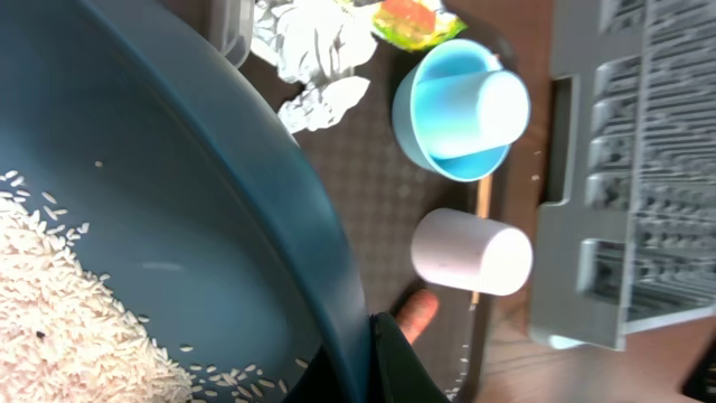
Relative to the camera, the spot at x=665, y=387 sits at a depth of 63.3cm.
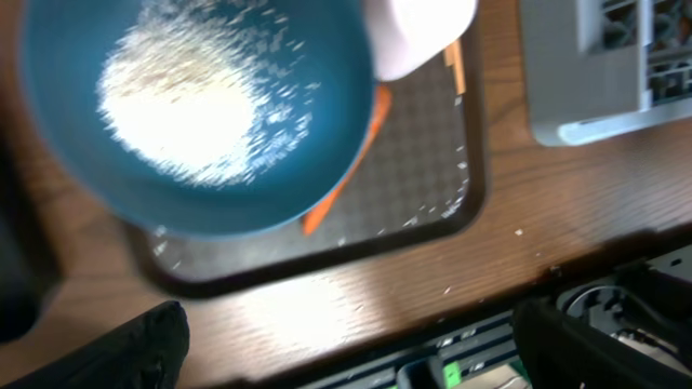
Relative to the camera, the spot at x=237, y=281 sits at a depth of 28.8cm.
